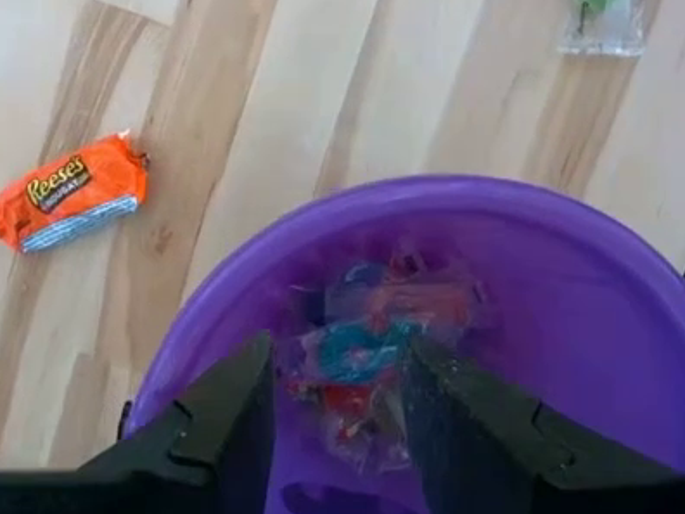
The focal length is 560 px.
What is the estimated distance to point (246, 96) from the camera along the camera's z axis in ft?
0.857

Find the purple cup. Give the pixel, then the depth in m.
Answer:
(561, 312), 0.197 m

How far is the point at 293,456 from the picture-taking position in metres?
0.248

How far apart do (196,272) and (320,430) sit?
97 millimetres

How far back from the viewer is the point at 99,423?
11.14 inches

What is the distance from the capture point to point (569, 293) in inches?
7.18

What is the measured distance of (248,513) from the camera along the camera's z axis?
7.3 centimetres

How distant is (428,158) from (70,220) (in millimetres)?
172

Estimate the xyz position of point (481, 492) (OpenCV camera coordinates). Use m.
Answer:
(0.018, 0.030, 0.074)

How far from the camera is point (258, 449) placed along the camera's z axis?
80mm

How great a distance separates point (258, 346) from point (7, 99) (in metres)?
0.232

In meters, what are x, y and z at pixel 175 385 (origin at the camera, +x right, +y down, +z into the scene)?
(-0.043, 0.033, 0.142)

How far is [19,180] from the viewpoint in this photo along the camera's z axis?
0.249m

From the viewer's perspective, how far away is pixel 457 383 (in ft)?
0.275

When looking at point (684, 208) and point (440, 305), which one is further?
point (684, 208)

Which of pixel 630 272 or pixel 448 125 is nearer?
pixel 630 272

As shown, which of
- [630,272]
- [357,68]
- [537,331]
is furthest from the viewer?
[357,68]

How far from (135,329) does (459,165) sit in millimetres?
179
